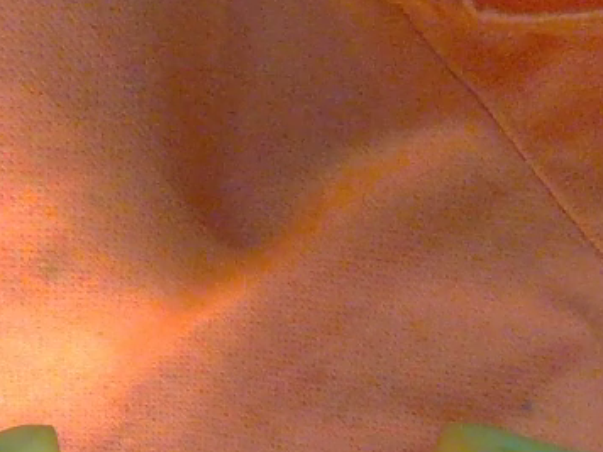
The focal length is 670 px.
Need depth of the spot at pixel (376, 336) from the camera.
Somewhere near 15.8cm.
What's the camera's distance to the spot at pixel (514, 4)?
I'd say 15.5cm.
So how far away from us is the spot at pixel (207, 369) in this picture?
It's about 15.6cm away.
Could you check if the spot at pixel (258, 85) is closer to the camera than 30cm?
yes
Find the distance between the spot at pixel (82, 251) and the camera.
13.6cm from the camera.
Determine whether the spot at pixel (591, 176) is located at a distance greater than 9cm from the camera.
yes
